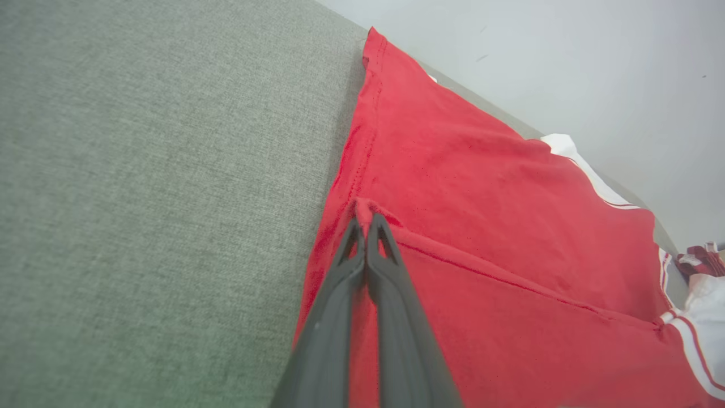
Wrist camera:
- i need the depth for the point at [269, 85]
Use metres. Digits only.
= 0.168
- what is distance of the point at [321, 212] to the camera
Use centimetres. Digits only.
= 14.3
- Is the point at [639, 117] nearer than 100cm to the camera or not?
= yes
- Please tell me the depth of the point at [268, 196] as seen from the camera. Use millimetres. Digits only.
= 134
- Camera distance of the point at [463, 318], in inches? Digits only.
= 6.1
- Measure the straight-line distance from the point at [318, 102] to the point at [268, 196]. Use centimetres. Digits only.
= 8.2
